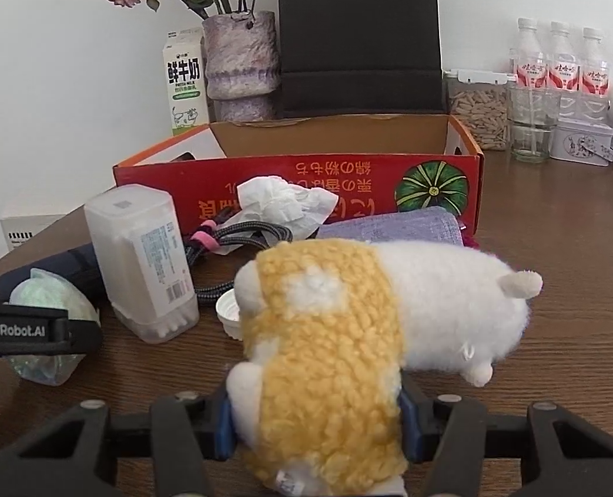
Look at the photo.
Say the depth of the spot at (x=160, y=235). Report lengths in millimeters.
Maybe 226 millimeters.
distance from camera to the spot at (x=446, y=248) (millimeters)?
The camera is 149 millimeters from the spot at (x=446, y=248).
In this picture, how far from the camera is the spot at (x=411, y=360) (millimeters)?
It's 134 millimeters away.
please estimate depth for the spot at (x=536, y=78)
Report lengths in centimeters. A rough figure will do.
Depth: 61 centimeters.
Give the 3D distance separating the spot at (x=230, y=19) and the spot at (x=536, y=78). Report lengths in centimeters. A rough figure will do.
It comes to 51 centimeters.
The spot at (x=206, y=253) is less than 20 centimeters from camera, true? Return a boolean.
False
